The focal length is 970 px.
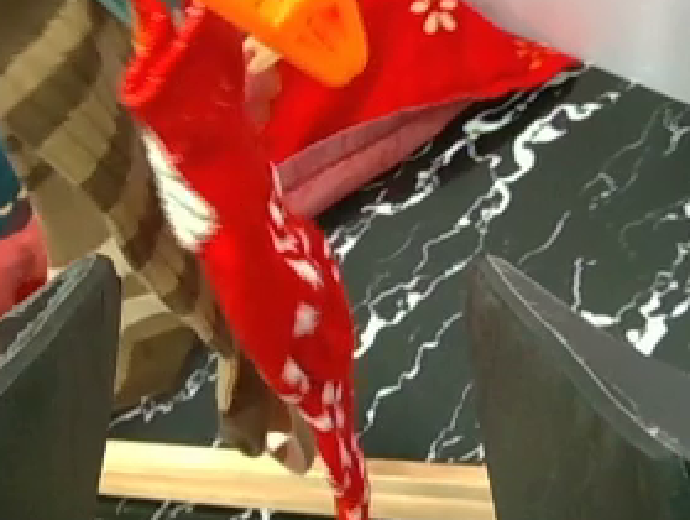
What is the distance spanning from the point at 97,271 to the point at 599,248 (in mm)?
517

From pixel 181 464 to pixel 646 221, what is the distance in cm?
32.3

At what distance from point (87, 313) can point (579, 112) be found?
2.014 ft

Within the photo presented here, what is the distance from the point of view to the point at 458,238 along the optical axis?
0.643 meters

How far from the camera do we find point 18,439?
0.325ft

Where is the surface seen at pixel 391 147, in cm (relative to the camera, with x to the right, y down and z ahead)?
(3.3, -8.0, 68.2)

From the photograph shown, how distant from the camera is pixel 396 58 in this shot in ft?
2.230

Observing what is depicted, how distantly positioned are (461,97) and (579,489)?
614 mm

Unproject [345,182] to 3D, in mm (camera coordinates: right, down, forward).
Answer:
(-1, -55, 675)

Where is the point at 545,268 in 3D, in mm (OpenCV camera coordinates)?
(124, 4, 616)

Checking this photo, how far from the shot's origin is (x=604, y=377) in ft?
0.316

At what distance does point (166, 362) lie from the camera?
0.606 m

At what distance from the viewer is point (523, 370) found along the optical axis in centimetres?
11.3

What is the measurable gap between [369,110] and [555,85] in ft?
0.483

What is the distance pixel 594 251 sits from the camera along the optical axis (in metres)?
0.617

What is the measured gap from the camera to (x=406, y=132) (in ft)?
2.247

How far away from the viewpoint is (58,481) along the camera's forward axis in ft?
0.379
